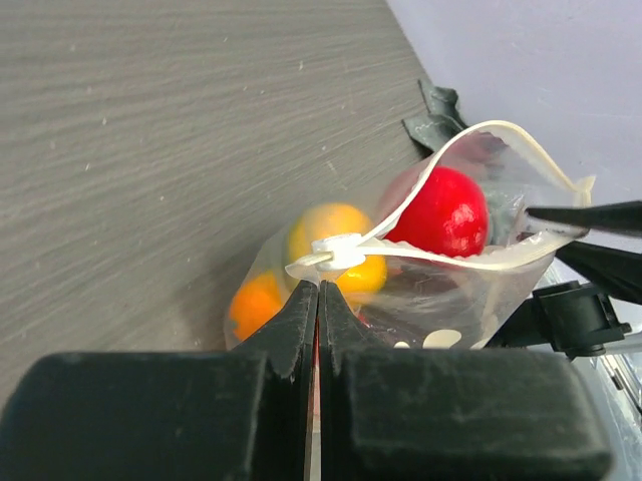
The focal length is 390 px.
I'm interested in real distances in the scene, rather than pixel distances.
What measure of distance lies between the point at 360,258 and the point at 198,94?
10.53 inches

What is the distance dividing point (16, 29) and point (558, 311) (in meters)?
0.585

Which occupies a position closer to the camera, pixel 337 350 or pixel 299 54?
pixel 337 350

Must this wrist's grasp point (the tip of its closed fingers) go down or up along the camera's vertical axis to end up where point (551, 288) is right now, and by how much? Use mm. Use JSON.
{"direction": "down", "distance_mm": 41}

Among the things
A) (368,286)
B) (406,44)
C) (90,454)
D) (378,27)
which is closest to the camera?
(90,454)

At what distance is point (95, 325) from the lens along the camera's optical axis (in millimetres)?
249

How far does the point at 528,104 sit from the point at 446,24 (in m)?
0.207

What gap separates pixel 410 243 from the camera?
261 millimetres

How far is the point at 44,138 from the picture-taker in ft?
0.869

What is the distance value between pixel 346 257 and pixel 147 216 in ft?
0.613

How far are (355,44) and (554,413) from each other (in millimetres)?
629

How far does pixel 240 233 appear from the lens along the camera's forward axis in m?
0.343

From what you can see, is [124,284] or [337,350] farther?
[124,284]

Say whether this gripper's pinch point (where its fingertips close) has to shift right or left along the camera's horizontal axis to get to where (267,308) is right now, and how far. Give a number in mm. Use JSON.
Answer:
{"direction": "left", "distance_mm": 31}

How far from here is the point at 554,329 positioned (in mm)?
472

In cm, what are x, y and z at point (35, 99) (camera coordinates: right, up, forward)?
(-19.9, 9.9, 27.0)

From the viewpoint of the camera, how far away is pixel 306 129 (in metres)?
0.445

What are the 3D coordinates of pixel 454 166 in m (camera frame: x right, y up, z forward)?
(0.092, 0.052, 0.271)

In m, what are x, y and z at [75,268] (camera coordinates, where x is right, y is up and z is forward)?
(-0.159, -0.017, 0.252)

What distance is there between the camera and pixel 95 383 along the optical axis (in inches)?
1.29

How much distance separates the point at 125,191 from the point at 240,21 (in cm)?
25.7

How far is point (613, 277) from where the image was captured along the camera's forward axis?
0.736 feet

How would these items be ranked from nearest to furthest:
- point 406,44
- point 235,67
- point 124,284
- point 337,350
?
point 337,350 → point 124,284 → point 235,67 → point 406,44

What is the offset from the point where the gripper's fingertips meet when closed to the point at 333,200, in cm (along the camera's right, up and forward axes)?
(1.5, 6.2, 28.6)

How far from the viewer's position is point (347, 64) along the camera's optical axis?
0.547m

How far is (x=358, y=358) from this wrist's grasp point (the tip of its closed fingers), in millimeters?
114

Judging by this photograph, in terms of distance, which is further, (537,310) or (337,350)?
(537,310)
